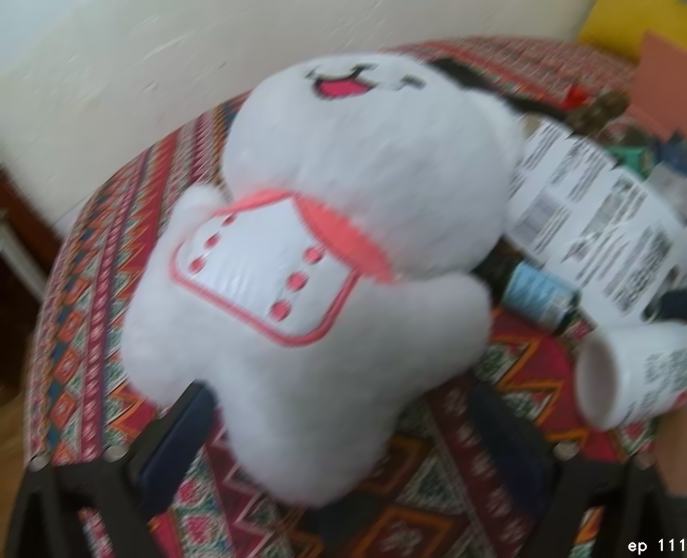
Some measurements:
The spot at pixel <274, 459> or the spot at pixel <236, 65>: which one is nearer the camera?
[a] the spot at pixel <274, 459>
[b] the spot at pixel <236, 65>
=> [a] the spot at pixel <274, 459>
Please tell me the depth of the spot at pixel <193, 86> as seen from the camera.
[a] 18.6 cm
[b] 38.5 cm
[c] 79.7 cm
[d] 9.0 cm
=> [b] 38.5 cm
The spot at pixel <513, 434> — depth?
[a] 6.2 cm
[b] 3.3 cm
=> [a] 6.2 cm
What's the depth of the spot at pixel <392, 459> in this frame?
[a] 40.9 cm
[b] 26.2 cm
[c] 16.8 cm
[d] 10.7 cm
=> [d] 10.7 cm
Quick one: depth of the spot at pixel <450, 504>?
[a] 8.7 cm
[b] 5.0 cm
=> [a] 8.7 cm
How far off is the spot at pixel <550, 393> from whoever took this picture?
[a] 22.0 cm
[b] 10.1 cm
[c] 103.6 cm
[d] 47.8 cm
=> [b] 10.1 cm
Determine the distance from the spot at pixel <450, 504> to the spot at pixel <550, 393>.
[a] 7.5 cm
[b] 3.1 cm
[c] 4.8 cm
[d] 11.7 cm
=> [a] 7.5 cm
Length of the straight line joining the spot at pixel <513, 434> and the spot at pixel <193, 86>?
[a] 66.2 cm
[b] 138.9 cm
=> [a] 66.2 cm
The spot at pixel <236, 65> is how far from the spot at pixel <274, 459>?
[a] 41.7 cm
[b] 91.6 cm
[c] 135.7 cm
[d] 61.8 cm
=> [d] 61.8 cm
